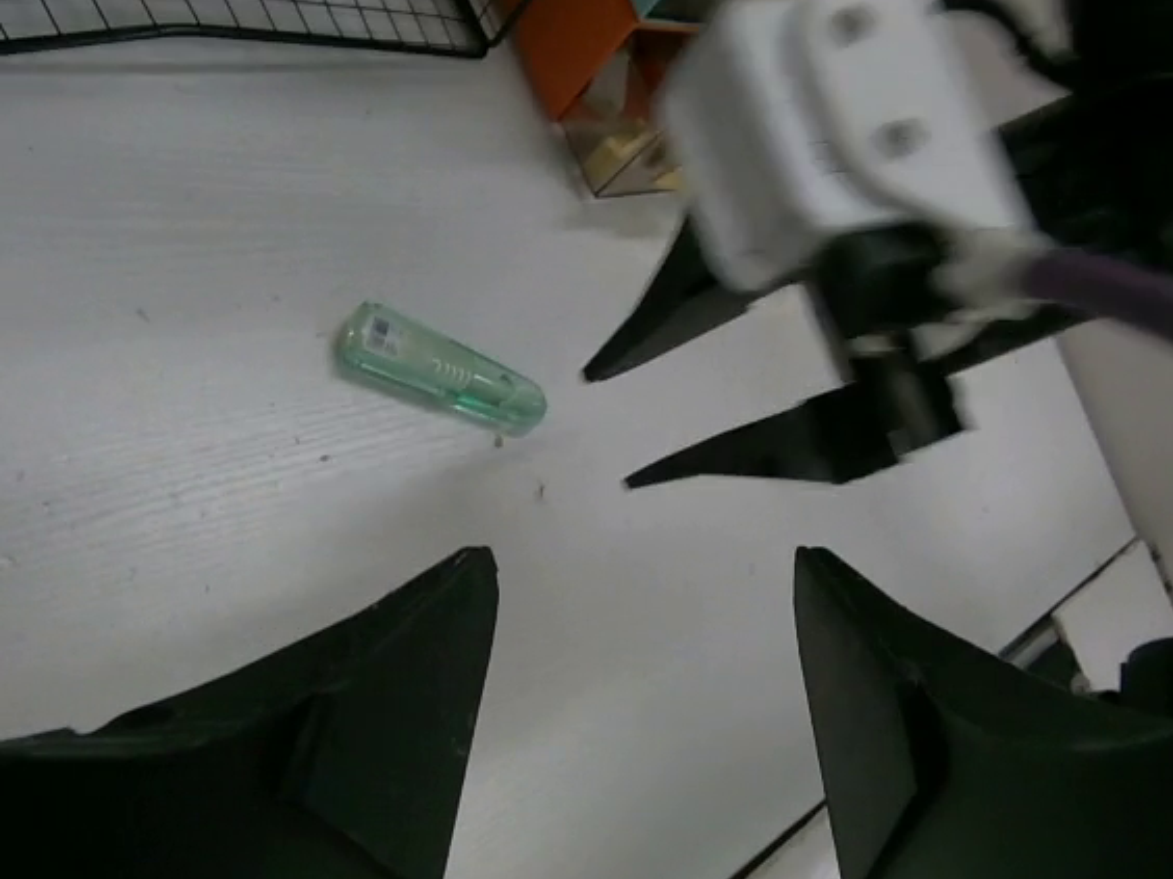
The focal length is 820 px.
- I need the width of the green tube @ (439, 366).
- 2.6 cm
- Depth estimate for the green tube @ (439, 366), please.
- 31.5 cm
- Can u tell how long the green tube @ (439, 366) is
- 8.5 cm
